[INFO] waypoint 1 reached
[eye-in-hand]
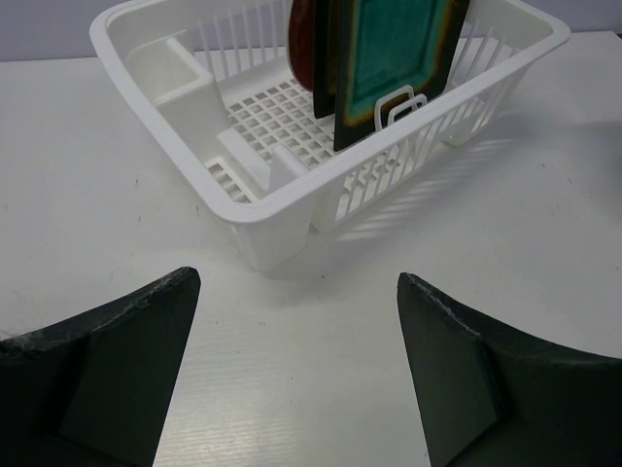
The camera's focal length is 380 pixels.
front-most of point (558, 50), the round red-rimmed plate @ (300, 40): the round red-rimmed plate @ (300, 40)
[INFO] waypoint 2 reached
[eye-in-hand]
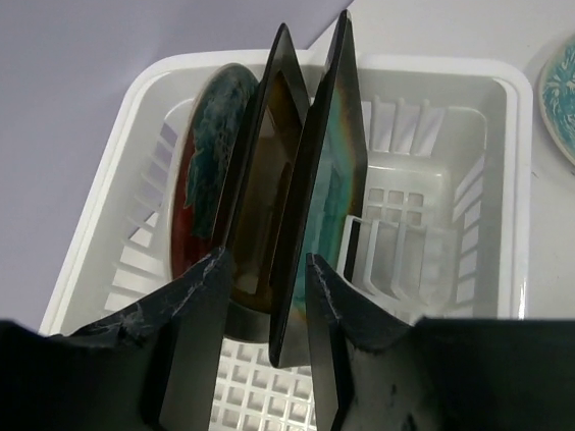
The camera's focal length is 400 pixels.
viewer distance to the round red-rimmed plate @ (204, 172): 24.3 centimeters
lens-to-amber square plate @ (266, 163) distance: 25.6 centimeters
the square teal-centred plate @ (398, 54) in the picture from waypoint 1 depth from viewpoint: 43.9 centimeters
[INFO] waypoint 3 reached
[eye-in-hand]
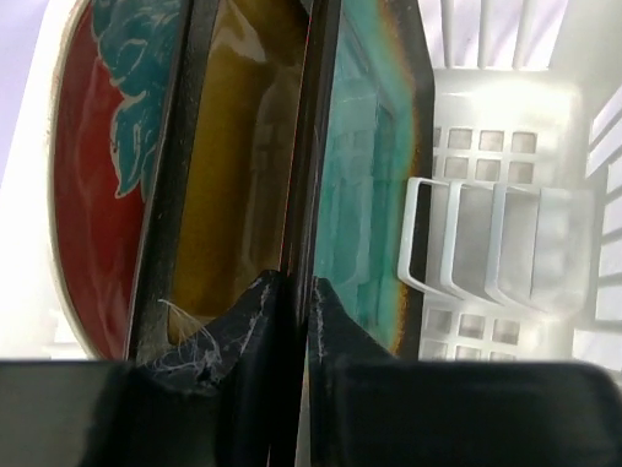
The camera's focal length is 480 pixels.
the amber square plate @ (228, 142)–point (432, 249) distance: 17.1 centimeters
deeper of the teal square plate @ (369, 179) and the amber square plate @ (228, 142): the teal square plate
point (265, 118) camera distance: 19.2 centimeters
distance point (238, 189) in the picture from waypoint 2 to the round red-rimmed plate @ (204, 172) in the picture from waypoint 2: 3.6 centimeters
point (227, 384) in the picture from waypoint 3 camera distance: 6.3 centimeters
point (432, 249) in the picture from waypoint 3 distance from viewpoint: 30.1 centimeters
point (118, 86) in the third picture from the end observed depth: 31.8 centimeters
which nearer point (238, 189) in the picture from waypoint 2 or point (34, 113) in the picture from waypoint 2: point (238, 189) in the picture from waypoint 2
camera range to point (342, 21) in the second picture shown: 23.3 centimeters
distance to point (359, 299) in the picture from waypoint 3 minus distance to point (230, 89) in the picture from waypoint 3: 4.9 centimeters
